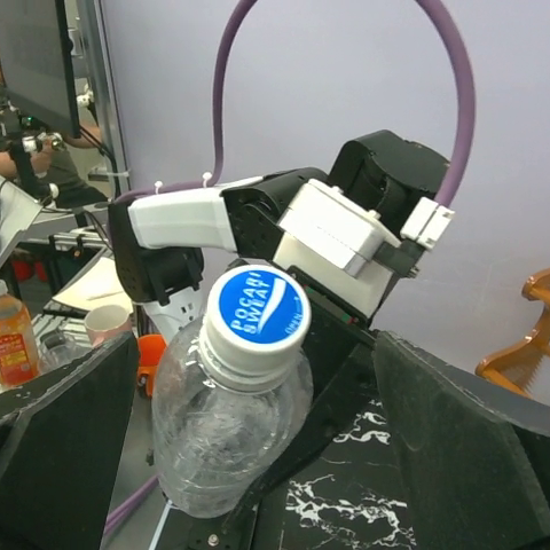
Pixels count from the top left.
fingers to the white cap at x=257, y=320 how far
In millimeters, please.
29mm.

